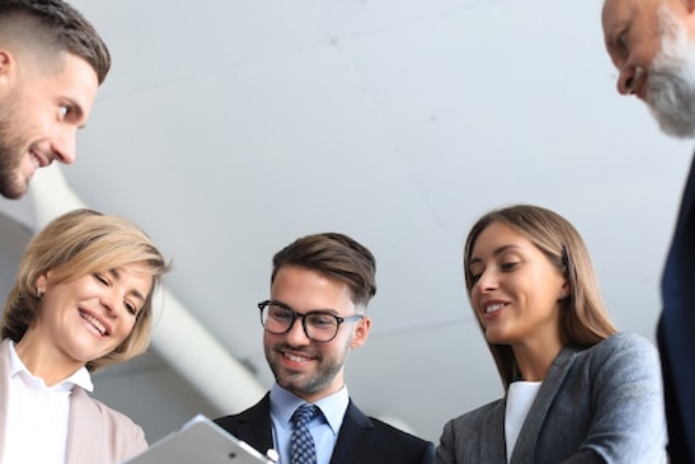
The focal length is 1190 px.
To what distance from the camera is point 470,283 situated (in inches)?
116

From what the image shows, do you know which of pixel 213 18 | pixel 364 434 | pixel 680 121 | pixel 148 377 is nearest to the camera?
pixel 680 121

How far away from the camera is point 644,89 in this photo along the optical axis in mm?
2371

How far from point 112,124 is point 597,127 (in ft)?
7.17

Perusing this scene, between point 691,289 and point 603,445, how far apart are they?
579 millimetres

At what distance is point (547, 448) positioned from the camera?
2.51m

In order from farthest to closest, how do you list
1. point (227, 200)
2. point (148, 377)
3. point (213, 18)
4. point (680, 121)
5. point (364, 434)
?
point (148, 377)
point (227, 200)
point (213, 18)
point (364, 434)
point (680, 121)

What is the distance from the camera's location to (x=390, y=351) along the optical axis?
7101 mm

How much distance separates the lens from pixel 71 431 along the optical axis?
2.82m

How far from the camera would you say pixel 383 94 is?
520cm

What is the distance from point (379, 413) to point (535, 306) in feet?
17.1

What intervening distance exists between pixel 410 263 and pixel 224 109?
153cm

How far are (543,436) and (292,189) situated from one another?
337 cm

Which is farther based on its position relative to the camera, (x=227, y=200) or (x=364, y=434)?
(x=227, y=200)

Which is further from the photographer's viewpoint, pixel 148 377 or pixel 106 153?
pixel 148 377

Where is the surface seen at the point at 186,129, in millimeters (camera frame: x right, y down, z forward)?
(-730, -466, 5408)

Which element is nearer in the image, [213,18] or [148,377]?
[213,18]

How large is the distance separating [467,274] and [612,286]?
384cm

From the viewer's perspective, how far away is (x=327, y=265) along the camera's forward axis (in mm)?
3380

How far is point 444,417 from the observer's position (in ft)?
26.0

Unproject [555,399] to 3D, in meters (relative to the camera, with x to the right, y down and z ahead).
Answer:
(0.45, 0.36, 2.58)

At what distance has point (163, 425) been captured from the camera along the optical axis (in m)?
7.80

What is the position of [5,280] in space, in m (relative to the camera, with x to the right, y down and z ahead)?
(-1.91, 0.27, 6.62)
